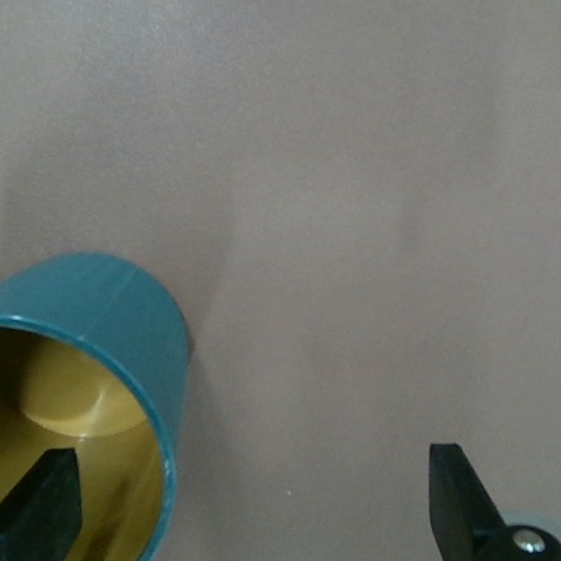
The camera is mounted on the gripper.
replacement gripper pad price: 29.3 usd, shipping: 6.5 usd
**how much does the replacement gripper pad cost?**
the replacement gripper pad costs 29.3 usd.

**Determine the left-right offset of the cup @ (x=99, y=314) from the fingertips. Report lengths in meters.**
left by 0.040 m

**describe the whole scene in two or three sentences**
a blue cup with a glossy yellow inside is at the left edge, partly cut off, with its open end facing the lower left. black gripper fingers come in at the bottom left and bottom right corners. the rest is a plain, greyish-beige surface with soft shadows.

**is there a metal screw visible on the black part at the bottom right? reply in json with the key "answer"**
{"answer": "yes"}

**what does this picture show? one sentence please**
a cup that's blue outside and yellow inside sits on a plain greyish surface, with two black gripper fingers poking in at the bottom.

